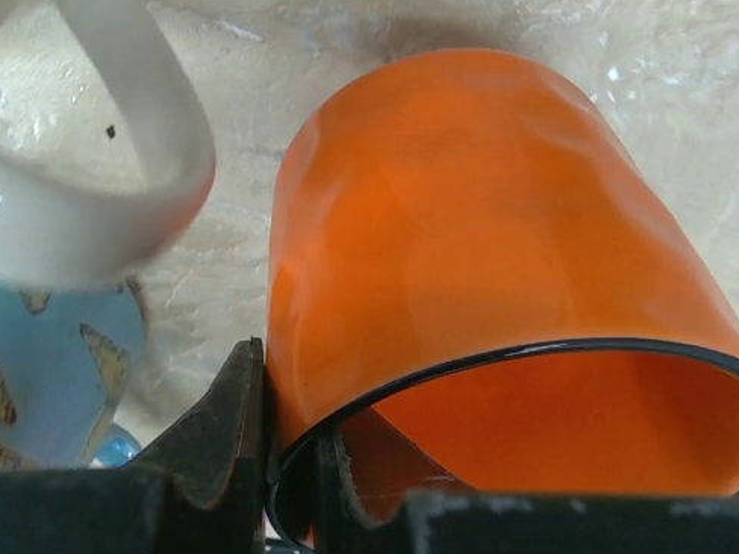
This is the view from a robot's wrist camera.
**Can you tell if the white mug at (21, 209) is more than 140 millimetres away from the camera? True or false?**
false

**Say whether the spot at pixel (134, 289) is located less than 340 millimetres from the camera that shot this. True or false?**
true

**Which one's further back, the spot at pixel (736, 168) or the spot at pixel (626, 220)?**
the spot at pixel (736, 168)

